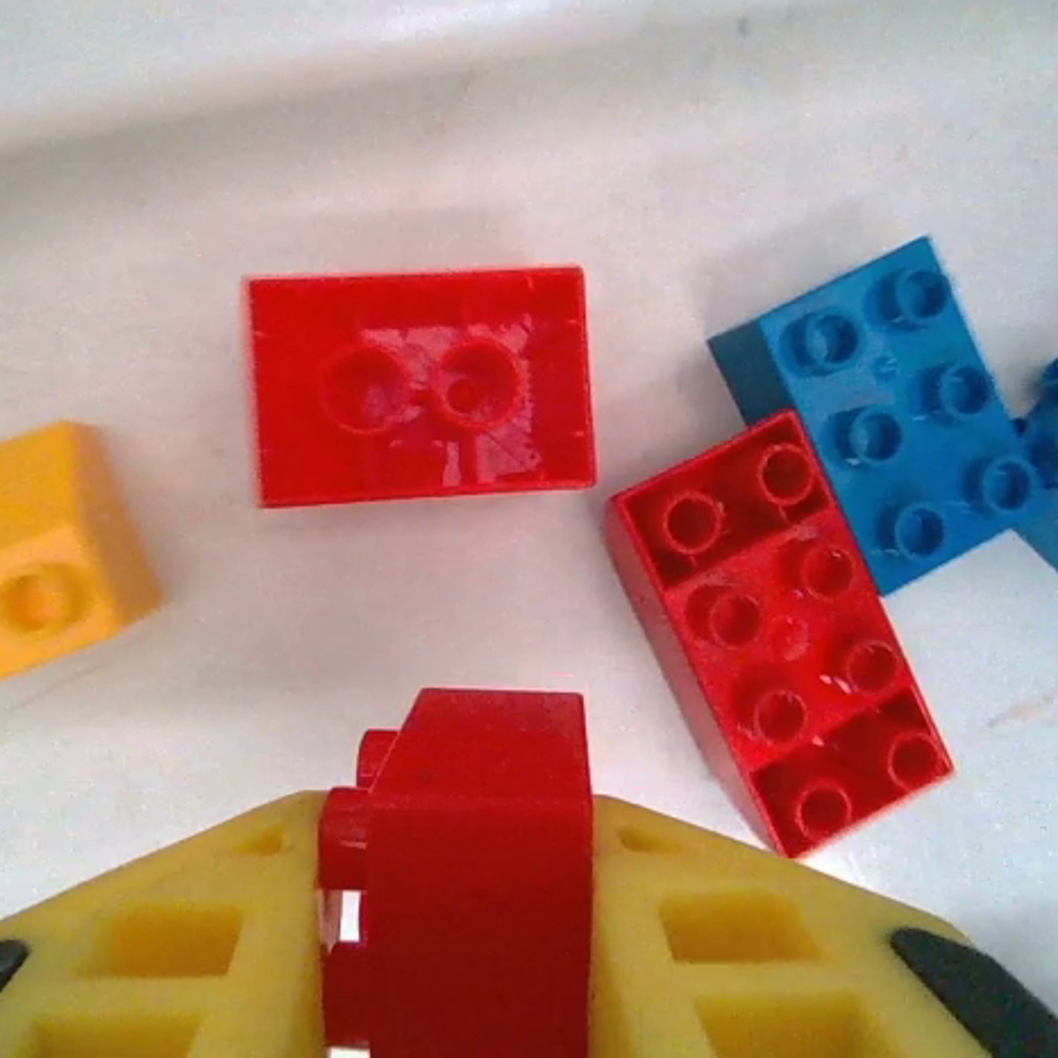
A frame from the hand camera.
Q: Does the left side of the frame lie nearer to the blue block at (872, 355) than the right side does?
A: no
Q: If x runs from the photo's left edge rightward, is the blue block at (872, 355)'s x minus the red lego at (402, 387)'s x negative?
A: no
